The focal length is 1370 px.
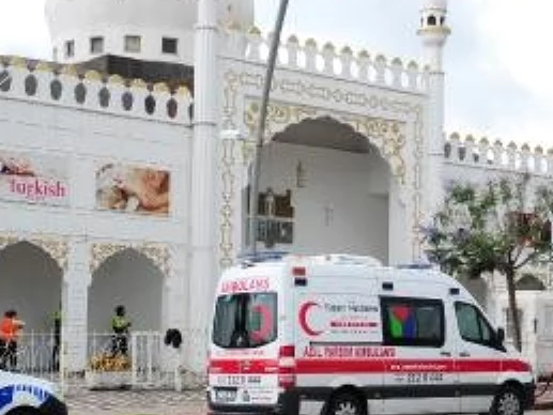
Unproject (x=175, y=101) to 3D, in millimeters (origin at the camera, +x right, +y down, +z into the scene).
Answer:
(-2121, -2245, 28779)

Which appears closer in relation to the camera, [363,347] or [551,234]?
[363,347]

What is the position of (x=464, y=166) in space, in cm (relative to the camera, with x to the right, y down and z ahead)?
(465, -102, 3374)

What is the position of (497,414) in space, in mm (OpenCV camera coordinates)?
(3301, 3085, 20460)

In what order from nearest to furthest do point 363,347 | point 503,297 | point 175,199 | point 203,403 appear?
point 363,347, point 203,403, point 175,199, point 503,297

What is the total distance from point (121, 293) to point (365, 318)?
1330 centimetres

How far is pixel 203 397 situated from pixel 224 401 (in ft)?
22.1

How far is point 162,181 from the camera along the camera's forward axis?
28.5m

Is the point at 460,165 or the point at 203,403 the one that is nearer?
the point at 203,403

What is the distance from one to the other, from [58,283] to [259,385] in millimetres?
13024

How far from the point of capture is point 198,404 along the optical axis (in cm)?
2347

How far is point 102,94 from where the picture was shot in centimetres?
2767

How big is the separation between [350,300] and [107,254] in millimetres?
9865

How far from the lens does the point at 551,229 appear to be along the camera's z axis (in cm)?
3510

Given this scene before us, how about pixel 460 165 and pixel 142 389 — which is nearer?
pixel 142 389

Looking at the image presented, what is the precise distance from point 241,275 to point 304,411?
2142 millimetres

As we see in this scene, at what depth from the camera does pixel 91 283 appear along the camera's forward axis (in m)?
30.8

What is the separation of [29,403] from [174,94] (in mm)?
14014

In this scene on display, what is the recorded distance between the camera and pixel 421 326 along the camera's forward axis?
64.2 feet

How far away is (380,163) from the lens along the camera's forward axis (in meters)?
33.5

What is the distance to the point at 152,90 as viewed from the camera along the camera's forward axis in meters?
28.6

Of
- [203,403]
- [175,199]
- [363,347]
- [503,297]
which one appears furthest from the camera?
[503,297]

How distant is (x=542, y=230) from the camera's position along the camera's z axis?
29.3m
